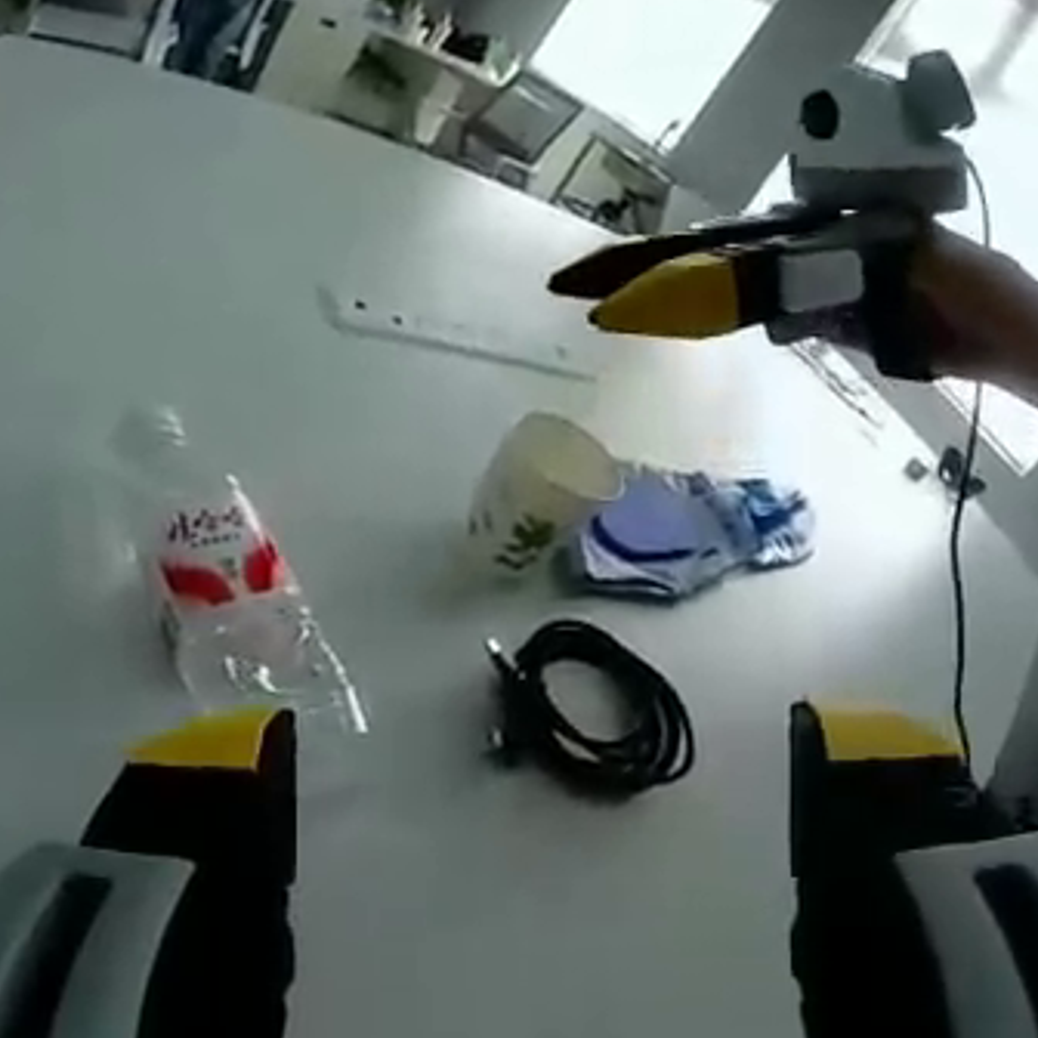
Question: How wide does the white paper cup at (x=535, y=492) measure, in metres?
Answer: 0.053 m

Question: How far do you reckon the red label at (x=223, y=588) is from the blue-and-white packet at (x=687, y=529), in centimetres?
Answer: 37.9 cm

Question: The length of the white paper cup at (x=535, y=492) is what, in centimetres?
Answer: 10.0 cm

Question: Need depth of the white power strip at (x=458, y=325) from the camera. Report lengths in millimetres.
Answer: 589 mm

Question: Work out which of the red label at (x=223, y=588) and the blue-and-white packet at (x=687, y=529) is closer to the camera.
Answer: the red label

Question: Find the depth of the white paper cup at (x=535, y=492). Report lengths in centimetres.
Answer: 32.9 cm

